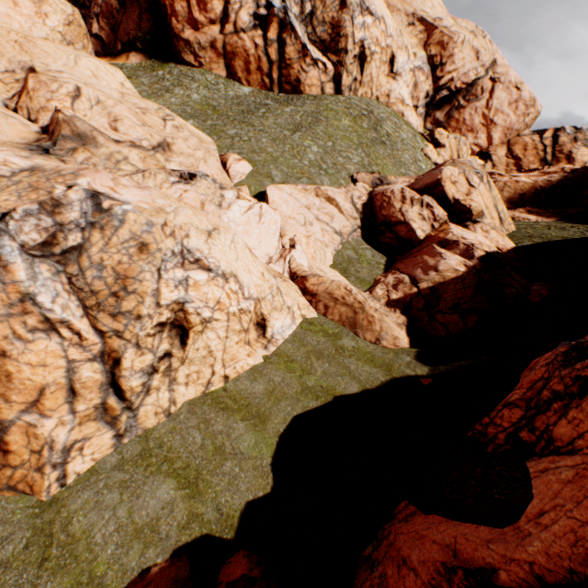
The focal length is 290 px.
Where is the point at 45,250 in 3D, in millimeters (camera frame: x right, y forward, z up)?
(-7654, 9055, 1344)

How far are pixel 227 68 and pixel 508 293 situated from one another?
141ft

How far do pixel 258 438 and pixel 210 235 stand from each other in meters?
8.21

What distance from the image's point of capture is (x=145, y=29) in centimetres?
3984

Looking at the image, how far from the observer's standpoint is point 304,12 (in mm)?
37812

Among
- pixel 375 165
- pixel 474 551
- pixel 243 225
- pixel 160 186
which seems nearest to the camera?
pixel 474 551

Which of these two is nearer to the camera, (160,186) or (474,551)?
(474,551)

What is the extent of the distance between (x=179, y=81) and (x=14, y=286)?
39166 millimetres

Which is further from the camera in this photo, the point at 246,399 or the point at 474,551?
the point at 246,399

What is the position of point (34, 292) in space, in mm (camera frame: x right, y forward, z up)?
(-7531, 8531, 40)

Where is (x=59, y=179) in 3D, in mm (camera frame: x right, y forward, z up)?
(-7885, 9875, 3842)

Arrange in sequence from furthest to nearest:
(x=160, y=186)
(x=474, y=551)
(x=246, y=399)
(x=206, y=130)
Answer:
(x=206, y=130)
(x=160, y=186)
(x=246, y=399)
(x=474, y=551)

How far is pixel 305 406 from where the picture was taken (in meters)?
12.5

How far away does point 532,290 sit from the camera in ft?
57.4

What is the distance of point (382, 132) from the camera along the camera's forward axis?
39281 mm

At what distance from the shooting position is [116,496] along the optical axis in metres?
9.26

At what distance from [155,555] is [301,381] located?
7.49 m

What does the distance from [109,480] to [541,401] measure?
1338cm

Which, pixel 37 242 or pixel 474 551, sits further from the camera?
pixel 37 242

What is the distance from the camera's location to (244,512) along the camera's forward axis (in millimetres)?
9344

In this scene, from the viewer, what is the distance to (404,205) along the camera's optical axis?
931 inches

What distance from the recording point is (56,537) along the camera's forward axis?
8375 mm

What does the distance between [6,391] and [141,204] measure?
705cm
